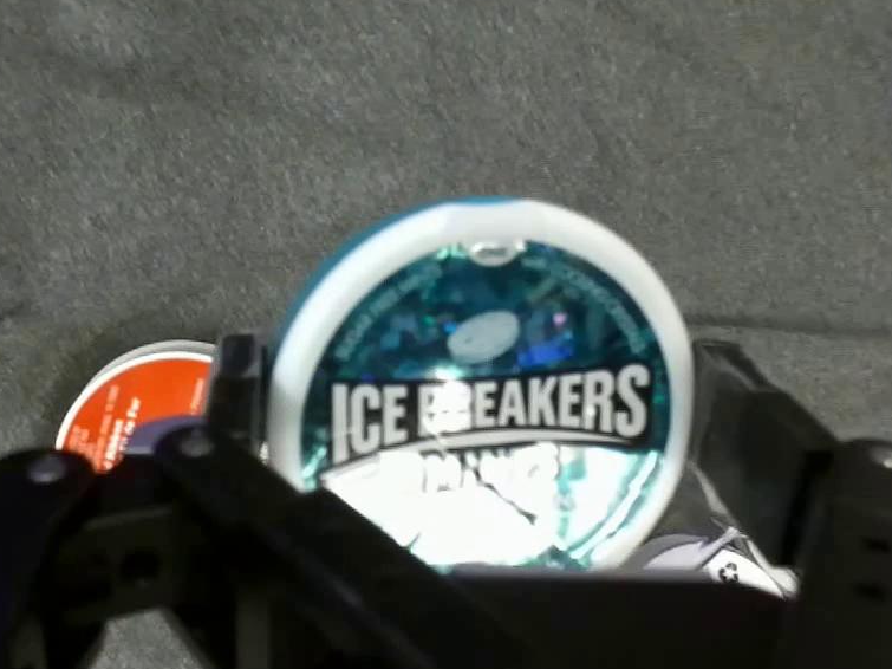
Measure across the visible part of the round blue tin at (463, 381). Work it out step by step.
Real span ≈ 7.7 cm
Edges: (271, 378), (690, 386)
Span in pixels = √((690 − 271)² + (386 − 378)²) = 419 px
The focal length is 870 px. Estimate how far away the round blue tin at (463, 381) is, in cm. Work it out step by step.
Depth = focal length × real span ÷ span in pixels = 870 × 7.7 ÷ 419 = 16.0 cm
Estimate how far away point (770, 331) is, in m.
0.411
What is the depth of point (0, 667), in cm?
8.1
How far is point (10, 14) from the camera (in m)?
0.347
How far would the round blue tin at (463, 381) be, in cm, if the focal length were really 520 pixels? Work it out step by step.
Depth = focal length × real span ÷ span in pixels = 520 × 7.7 ÷ 419 = 9.6 cm
